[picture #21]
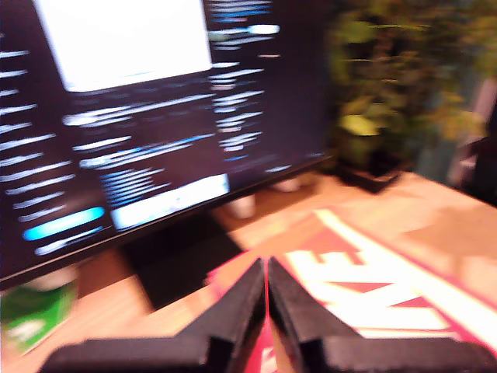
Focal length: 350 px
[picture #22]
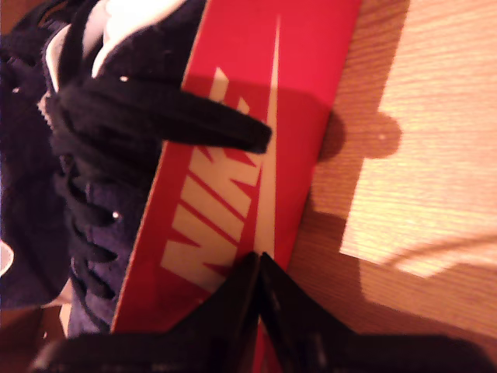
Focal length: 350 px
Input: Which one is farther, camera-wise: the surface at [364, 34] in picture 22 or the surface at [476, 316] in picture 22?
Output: the surface at [364, 34] in picture 22
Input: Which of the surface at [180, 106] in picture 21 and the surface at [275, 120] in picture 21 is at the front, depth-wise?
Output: the surface at [180, 106] in picture 21
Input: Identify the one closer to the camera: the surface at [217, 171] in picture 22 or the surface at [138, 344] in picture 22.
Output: the surface at [138, 344] in picture 22
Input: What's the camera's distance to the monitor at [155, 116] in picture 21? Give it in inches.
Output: about 16.4 inches
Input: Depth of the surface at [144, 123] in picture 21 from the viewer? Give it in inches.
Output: about 16.2 inches
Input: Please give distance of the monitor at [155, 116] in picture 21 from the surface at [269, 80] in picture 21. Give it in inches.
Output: about 6.3 inches
